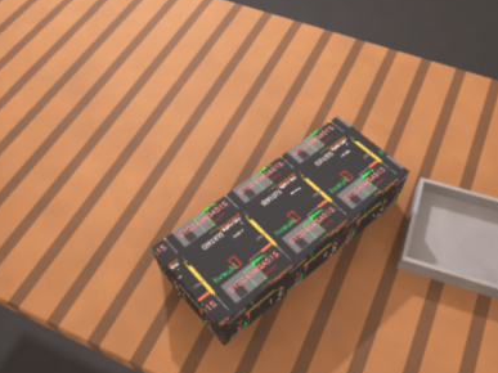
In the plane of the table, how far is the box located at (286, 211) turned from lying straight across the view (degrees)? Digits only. 41
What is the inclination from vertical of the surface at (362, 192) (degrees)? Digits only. 90
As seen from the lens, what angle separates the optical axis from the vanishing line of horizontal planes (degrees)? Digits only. 55
